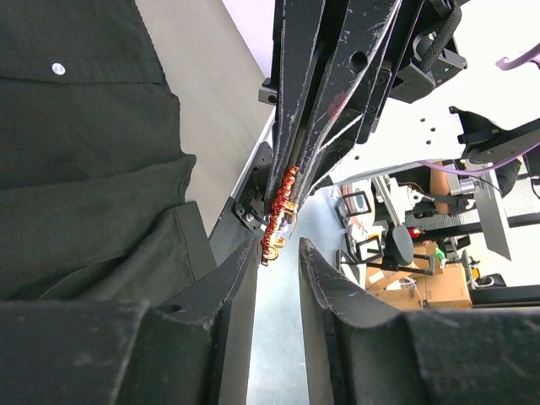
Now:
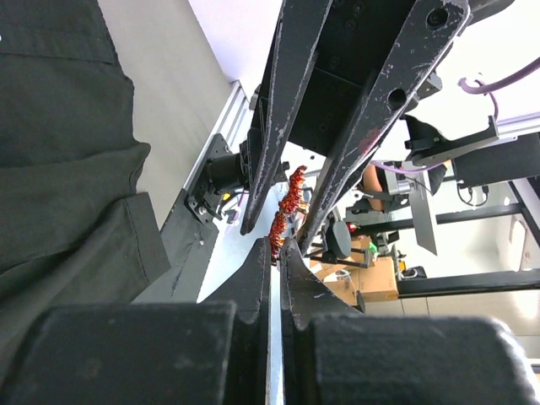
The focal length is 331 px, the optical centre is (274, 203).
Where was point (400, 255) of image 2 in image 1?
[472, 261]
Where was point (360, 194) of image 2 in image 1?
[420, 196]
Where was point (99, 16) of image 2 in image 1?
[147, 41]
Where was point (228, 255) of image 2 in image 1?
[277, 261]
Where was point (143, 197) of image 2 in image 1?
[191, 205]
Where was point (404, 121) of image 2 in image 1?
[457, 117]
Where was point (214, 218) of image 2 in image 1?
[262, 225]
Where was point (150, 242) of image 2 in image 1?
[199, 249]
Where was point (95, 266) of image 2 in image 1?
[147, 271]
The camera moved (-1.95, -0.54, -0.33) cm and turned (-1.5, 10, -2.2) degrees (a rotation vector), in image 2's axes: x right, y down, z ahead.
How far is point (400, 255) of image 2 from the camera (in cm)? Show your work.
Match in image 1: (472, 261)
Lens distortion: small
Corrected for the turn = (472, 261) rotated by (1.5, -10, 2.2) degrees = (398, 254)
Shift in x = 398 − 400 = -2 px, too small to triangulate
Depth ≈ 437.4 cm
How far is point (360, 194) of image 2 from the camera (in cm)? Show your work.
Match in image 1: (420, 196)
Lens distortion: small
Corrected for the turn = (420, 196) rotated by (1.5, -10, 2.2) degrees = (356, 192)
Shift in x = 356 − 360 = -4 px, too small to triangulate
Depth ≈ 159.7 cm
